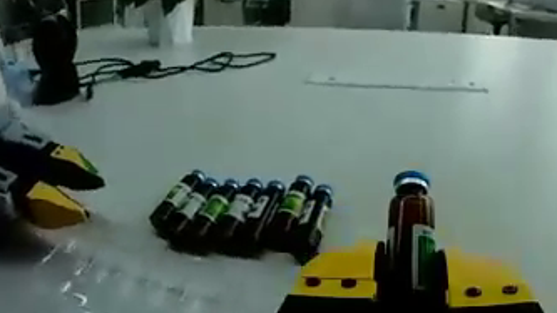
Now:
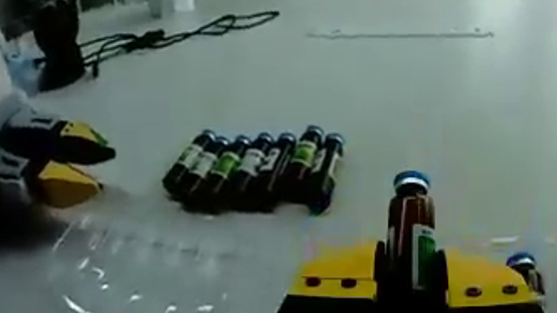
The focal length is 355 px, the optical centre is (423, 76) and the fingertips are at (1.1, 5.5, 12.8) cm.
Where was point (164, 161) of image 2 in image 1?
[153, 197]
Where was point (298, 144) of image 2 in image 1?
[287, 194]
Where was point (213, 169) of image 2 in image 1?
[201, 211]
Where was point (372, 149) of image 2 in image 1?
[362, 199]
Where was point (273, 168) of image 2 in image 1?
[261, 215]
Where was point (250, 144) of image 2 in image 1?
[239, 189]
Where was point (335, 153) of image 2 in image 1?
[324, 205]
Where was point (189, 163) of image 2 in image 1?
[177, 202]
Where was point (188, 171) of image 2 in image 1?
[175, 210]
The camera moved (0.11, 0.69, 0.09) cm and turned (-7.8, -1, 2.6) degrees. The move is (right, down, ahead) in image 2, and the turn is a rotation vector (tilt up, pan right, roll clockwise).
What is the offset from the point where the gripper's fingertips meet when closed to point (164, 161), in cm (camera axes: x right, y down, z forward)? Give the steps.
Same point in image 1: (153, 197)
Lens distortion: too large to triangulate
Depth by eye ≈ 23.0 cm
Right of the camera ≈ -21.5 cm
Down from the camera ≈ 7.1 cm
From the fingertips = (right, down, depth) - fingertips = (-21.5, 7.1, 23.0) - (1.1, 5.5, 12.8) = (-22.6, 1.6, 10.2) cm
Between the fingers? no
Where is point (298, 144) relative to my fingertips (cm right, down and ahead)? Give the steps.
Same point in image 1: (287, 194)
Lens distortion: too large to triangulate
Depth by eye ≈ 24.1 cm
Right of the camera ≈ -9.0 cm
Down from the camera ≈ 4.9 cm
From the fingertips = (right, down, depth) - fingertips = (-9.0, 4.9, 24.1) - (1.1, 5.5, 12.8) = (-10.1, -0.6, 11.3) cm
Between the fingers? no
